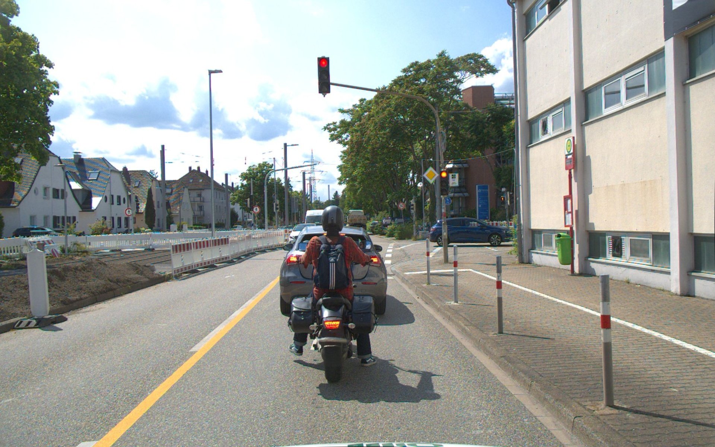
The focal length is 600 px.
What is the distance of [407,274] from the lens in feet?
55.1

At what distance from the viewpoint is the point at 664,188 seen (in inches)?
437

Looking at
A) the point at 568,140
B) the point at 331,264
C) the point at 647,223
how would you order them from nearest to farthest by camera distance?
1. the point at 331,264
2. the point at 647,223
3. the point at 568,140

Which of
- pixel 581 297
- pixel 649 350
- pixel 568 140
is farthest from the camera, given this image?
pixel 568 140

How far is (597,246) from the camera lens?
14.5m

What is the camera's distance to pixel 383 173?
75050 millimetres

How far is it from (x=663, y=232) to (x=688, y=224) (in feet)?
3.26

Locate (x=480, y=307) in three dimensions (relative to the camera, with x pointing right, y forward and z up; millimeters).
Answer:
(1943, 9943, -1380)

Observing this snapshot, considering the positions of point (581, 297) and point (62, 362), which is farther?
point (581, 297)

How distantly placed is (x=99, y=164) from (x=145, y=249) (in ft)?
145

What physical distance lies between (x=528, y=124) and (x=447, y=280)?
6.91 meters

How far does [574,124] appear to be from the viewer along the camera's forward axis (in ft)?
48.4

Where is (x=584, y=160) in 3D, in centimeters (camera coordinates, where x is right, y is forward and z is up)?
(536, 1460, 137)

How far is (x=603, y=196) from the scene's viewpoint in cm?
1363

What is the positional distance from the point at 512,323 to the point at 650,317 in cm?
189

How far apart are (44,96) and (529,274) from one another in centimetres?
2205

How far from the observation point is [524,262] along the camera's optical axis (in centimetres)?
1897

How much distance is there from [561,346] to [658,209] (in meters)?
5.86

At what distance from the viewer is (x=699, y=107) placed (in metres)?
9.97

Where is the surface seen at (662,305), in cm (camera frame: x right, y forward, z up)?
(457, 918, -125)

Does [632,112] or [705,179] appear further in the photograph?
[632,112]

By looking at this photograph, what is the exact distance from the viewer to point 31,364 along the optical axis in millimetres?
6917

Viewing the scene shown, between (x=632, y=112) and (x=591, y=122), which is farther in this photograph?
(x=591, y=122)
